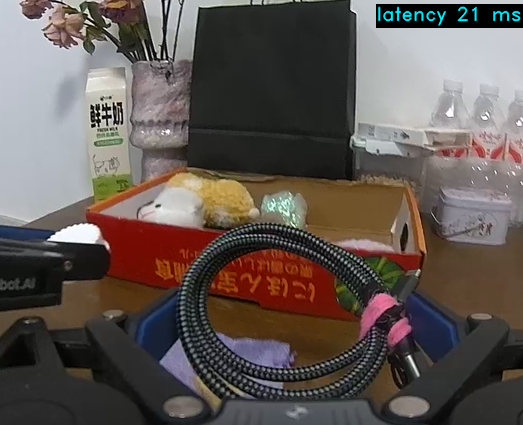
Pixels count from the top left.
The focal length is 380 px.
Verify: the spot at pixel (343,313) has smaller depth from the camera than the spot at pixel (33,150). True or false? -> True
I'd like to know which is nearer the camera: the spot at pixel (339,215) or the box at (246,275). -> The box at (246,275)
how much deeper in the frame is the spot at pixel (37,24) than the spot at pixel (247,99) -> About 9.0 in
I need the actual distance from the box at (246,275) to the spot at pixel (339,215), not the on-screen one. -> About 9.0 in
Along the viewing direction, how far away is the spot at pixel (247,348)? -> About 10.6 in
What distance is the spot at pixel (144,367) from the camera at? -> About 2.7 in
